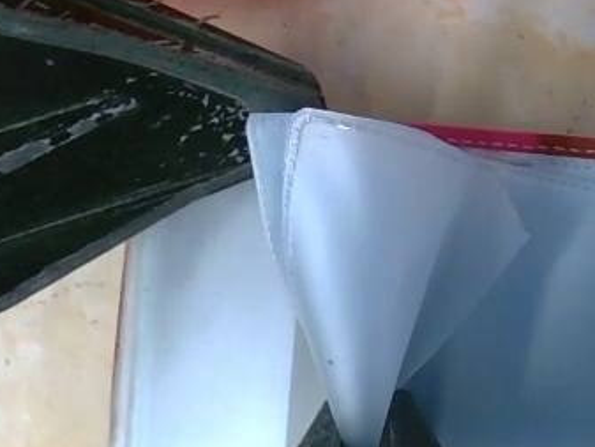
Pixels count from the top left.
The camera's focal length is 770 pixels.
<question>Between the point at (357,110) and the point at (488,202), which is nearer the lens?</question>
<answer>point at (488,202)</answer>
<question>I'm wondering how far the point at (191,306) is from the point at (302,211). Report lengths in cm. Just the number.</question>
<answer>6.7</answer>
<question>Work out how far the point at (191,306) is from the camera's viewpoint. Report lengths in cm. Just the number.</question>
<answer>17.3</answer>
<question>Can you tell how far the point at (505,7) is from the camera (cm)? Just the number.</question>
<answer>16.0</answer>
